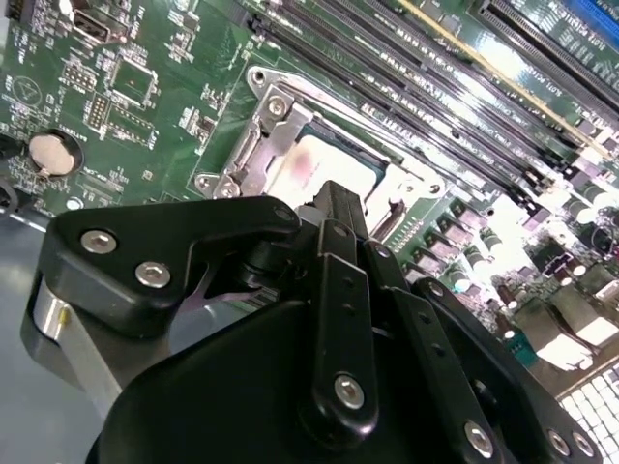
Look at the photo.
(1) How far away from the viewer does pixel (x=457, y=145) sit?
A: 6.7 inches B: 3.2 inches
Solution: A
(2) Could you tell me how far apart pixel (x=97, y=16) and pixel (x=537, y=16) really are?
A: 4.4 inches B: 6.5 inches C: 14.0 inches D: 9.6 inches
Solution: B
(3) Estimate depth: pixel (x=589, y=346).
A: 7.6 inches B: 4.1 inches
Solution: A
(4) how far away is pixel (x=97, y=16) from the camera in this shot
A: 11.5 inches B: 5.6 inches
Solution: B
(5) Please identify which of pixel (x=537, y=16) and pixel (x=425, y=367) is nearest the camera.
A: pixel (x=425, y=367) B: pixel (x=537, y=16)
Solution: A
